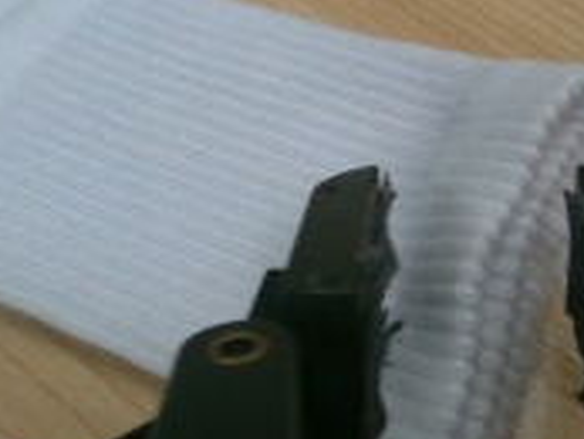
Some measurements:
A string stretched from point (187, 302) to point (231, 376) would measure 2.5 inches.
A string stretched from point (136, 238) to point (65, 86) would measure 1.4 inches.
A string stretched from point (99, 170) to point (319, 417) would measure 3.2 inches.
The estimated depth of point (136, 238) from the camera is 5.4 inches.
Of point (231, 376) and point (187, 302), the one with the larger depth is point (187, 302).
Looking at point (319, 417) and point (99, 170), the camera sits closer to point (319, 417).
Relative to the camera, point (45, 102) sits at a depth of 5.9 inches.
